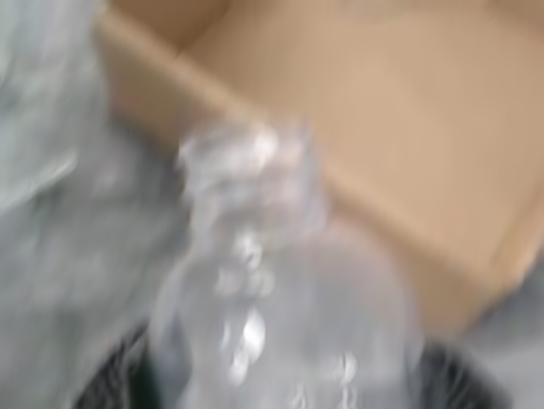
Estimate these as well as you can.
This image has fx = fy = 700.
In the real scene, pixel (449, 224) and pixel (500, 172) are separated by 3.2 cm, point to point.
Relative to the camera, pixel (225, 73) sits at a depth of 28.9 cm.
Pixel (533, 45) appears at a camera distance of 29.7 cm.
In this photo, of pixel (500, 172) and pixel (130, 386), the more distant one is pixel (500, 172).
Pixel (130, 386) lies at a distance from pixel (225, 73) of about 19.2 cm.
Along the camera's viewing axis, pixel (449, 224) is 26.0 cm out.
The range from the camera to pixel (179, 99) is 23.3 cm.
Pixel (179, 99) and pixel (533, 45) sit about 15.9 cm from each other.
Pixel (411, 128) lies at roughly 27.9 cm from the camera.
